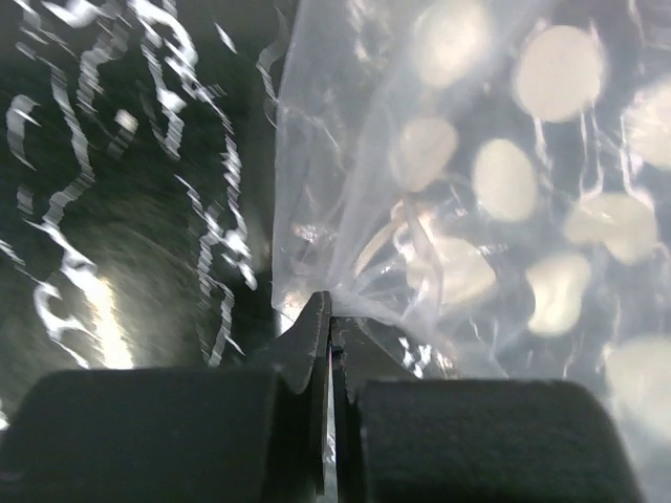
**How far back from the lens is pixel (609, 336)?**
~0.266 m

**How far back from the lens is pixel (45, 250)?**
~0.169 m

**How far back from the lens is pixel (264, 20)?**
~0.194 m

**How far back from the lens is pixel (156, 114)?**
~0.181 m

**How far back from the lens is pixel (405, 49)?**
~0.216 m

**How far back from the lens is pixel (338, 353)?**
~0.096 m

